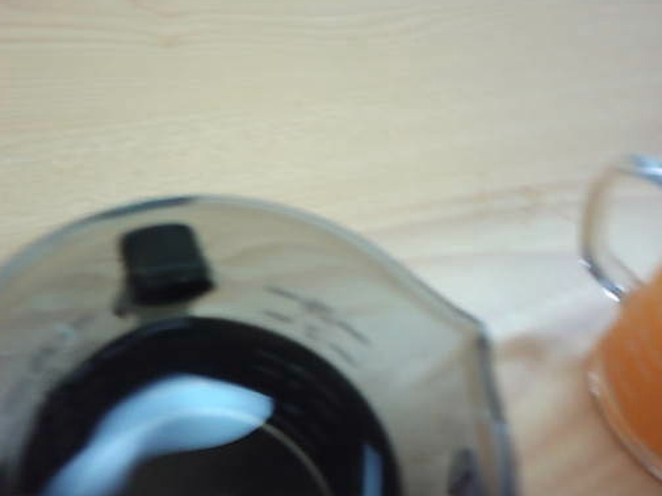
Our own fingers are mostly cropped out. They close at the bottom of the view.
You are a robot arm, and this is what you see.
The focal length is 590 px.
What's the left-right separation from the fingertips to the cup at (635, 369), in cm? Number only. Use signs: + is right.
8.7
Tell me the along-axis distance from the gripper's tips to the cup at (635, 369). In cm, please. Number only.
3.6
